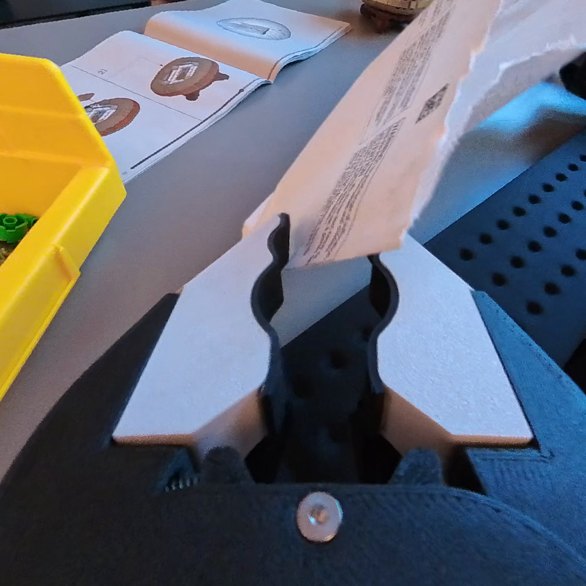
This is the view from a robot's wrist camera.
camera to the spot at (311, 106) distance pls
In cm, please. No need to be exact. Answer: 35
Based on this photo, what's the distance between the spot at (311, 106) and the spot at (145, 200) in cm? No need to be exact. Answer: 18
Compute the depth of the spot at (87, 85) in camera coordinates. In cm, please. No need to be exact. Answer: 36
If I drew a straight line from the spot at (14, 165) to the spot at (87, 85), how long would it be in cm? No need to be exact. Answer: 18
